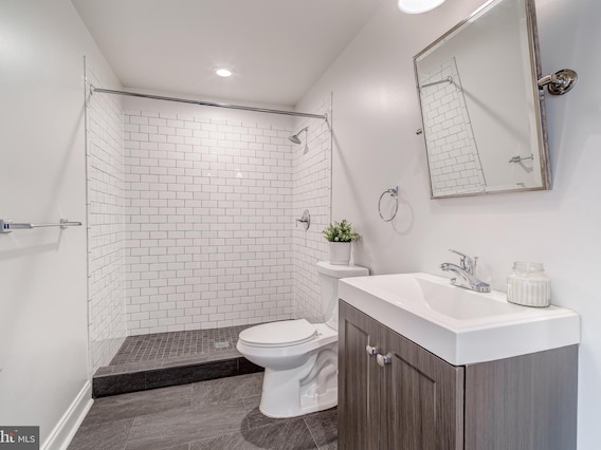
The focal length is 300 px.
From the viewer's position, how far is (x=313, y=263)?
2.96 metres

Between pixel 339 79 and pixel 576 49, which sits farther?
pixel 339 79

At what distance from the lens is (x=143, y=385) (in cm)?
234

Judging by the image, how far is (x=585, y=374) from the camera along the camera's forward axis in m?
0.90

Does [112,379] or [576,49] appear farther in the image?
[112,379]

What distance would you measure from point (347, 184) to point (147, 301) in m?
2.35

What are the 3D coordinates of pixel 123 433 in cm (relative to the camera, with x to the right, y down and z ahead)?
(-108, 127, 186)

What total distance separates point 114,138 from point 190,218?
39.4 inches

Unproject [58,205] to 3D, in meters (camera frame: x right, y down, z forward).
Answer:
(-1.36, -0.11, 1.73)

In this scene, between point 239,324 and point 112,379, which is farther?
point 239,324

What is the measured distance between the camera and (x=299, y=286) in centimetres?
336

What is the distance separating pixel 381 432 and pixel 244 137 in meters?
3.02

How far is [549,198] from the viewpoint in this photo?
3.24ft

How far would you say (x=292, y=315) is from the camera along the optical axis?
354 centimetres

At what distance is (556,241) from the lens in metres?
0.97

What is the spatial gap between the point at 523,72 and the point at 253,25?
5.64 ft

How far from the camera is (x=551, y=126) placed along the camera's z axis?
38.5 inches

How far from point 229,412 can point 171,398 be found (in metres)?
0.49

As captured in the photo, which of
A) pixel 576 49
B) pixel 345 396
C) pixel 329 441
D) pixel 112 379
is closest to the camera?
pixel 576 49

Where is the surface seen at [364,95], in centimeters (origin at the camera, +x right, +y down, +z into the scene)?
(44, -89, 207)

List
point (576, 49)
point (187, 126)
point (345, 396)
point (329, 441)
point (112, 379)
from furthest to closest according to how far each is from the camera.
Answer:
point (187, 126) → point (112, 379) → point (329, 441) → point (345, 396) → point (576, 49)

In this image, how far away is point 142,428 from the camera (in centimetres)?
191

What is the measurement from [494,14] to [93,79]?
257cm
